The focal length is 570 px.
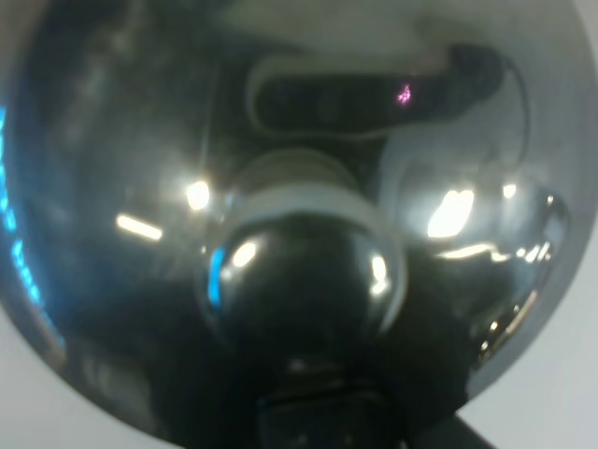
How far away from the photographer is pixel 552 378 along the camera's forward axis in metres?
0.205

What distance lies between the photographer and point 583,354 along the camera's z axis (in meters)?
0.203

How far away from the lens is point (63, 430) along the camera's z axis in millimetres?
214

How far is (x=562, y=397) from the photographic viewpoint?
20.6 centimetres

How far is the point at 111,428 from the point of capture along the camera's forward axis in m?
0.213

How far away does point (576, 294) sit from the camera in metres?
0.199

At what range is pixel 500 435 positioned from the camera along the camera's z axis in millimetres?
209

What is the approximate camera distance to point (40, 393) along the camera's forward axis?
0.211 metres

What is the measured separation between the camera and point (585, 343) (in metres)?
0.202
